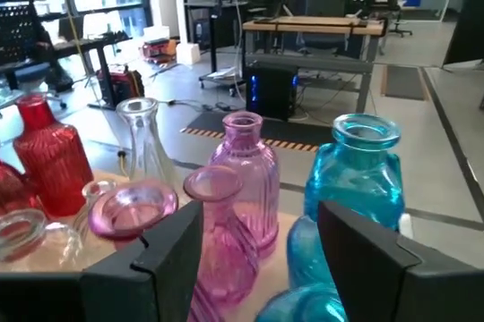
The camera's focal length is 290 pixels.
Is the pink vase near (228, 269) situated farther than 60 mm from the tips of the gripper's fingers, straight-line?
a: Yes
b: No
a
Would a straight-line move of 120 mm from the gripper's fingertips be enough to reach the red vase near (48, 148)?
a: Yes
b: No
b
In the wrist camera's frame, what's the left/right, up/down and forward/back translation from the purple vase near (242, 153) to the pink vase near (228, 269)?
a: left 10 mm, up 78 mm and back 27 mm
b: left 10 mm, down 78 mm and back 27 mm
b
